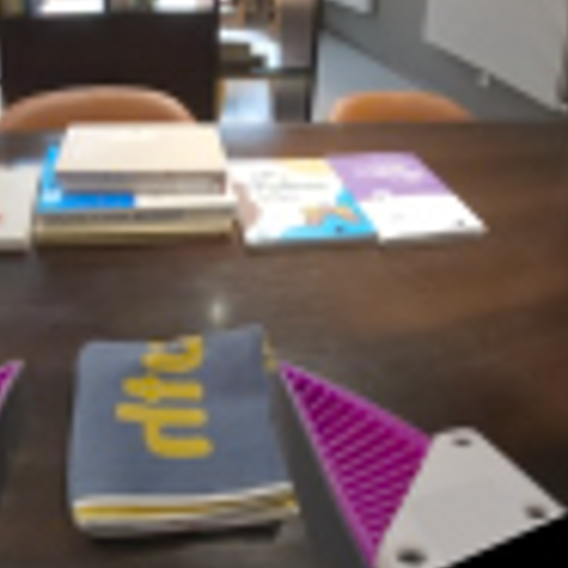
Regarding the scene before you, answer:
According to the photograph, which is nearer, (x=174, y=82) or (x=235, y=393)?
(x=235, y=393)

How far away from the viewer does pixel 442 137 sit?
3.609ft

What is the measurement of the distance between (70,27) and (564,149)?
1502 mm

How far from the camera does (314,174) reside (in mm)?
868

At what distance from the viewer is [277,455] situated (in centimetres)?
42.3

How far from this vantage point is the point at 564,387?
0.55m

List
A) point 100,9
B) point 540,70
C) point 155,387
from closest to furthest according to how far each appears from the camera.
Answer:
point 155,387, point 100,9, point 540,70

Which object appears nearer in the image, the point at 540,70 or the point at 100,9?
the point at 100,9

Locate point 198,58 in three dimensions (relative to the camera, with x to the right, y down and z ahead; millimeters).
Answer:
(-263, -738, 1630)

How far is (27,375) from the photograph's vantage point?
1.554 ft

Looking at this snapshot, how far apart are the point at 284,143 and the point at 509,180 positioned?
45.4cm

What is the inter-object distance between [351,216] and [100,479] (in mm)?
522

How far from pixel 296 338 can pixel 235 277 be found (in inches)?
4.77

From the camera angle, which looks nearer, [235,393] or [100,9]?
[235,393]

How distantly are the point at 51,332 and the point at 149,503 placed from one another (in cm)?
24.7

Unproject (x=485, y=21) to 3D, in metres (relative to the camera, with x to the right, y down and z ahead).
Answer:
(1.356, -1.499, 2.882)

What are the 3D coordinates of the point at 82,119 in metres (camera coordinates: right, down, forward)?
(-0.405, -0.331, 0.992)

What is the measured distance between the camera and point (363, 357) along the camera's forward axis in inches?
22.33

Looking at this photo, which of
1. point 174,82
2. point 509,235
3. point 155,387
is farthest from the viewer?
point 174,82

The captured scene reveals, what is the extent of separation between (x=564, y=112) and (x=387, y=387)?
104.84 inches

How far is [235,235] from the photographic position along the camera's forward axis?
28.26 inches

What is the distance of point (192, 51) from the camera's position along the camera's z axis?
1.61 m

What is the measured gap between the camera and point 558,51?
2.38 metres
